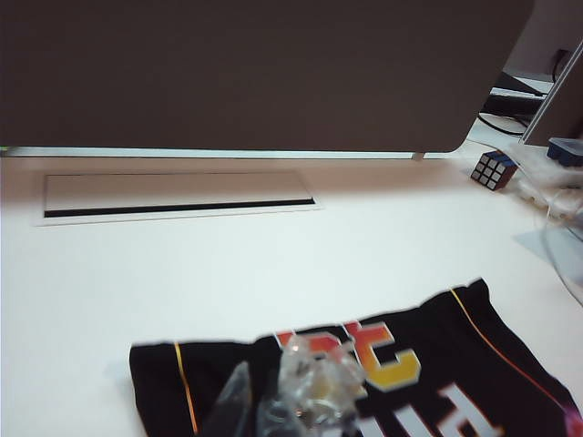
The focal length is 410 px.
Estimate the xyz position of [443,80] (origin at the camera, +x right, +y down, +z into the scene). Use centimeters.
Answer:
(25.5, -24.7, 73.6)

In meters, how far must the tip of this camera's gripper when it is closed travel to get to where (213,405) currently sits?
0.294

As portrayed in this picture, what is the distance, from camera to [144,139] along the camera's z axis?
61.8 centimetres

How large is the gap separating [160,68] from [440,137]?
0.559 meters

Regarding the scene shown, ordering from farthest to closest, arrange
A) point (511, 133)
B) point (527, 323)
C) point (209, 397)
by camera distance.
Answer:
point (511, 133), point (527, 323), point (209, 397)

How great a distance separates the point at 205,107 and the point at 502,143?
82.6 cm

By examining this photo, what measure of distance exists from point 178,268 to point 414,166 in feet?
1.824

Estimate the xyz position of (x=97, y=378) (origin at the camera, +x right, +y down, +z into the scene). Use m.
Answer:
(-0.175, 0.138, 0.361)

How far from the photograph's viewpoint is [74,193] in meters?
0.538

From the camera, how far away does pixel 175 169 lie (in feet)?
2.079

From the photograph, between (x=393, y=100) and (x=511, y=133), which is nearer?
(x=393, y=100)

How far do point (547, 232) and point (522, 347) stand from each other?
1.156 feet

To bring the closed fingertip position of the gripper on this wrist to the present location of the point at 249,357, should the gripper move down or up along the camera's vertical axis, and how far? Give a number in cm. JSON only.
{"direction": "down", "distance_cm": 9.2}

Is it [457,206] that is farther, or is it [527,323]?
[457,206]

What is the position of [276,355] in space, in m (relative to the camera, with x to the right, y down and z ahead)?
(-0.022, 0.131, 0.400)

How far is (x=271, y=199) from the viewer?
63.5 centimetres

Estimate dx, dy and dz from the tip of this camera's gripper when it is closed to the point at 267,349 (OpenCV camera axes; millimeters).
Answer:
(-22, 88, 308)

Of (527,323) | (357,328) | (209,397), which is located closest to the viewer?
(209,397)

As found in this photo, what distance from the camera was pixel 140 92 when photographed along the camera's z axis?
0.563 m

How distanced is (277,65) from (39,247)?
15.28 inches

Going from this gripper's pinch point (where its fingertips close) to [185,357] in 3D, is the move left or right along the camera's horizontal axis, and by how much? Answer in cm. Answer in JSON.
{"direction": "left", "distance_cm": 9.1}

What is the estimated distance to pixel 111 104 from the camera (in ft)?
1.840

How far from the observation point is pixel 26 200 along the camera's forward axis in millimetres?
508

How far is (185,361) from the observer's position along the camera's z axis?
0.363 m

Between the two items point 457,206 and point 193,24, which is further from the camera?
point 457,206

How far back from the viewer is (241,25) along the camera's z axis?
1.786ft

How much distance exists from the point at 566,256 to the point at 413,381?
18.11 inches
